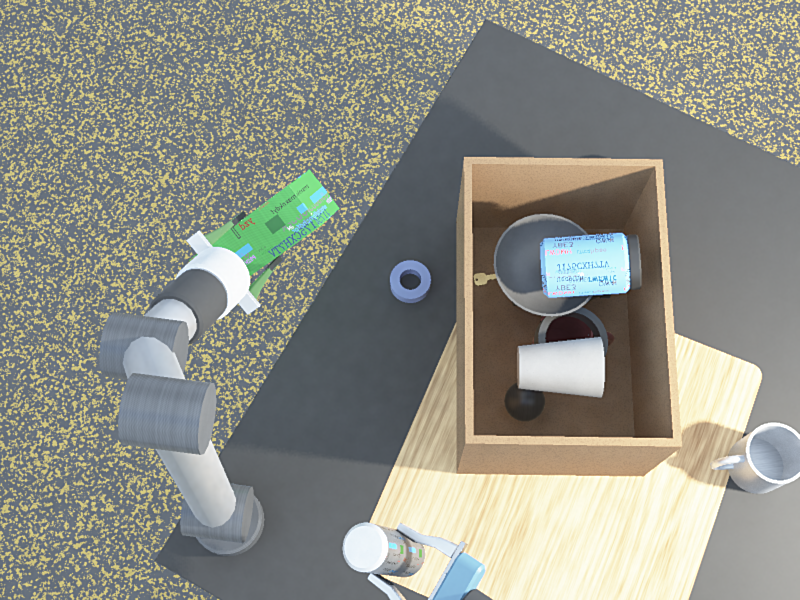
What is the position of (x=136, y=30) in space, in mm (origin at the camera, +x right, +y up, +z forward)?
(-657, 672, 2710)

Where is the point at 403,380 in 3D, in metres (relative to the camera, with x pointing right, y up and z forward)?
(0.005, -0.115, 1.557)

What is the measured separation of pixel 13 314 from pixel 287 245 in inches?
50.61

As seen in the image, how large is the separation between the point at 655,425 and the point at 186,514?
607mm

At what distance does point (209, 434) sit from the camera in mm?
1088

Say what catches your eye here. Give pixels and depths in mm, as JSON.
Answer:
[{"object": "mug", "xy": [766, 456], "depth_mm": 1516}]

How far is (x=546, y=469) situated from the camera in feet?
4.82

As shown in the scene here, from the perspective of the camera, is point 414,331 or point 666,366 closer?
point 666,366

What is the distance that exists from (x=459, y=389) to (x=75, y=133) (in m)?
1.53

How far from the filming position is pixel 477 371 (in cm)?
155.7

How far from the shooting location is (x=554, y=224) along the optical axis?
4.837ft

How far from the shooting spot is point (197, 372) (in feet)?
7.97

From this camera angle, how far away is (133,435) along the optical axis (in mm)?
1043

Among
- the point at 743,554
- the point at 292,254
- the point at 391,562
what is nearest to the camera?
the point at 391,562

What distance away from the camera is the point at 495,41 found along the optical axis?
1734 mm

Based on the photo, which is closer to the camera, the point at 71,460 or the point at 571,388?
the point at 571,388

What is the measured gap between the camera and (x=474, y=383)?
1.55m

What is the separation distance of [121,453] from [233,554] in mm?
987
